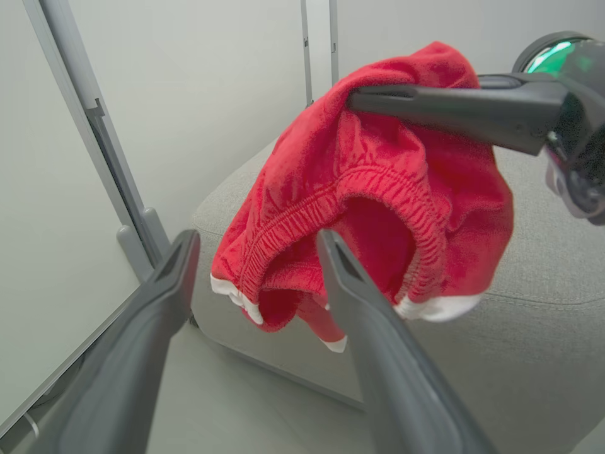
Seen from the camera, the shorts at pixel (368, 157) lies at a depth of 13.8 cm.
Of the point at (329, 163) and the point at (546, 262), the more remote from the camera is the point at (546, 262).
From the point at (509, 161) to the point at (462, 292) it is 39.2 cm.
The Euclidean distance from the point at (329, 163) to the shorts at pixel (368, 157) measures 2.0 cm.
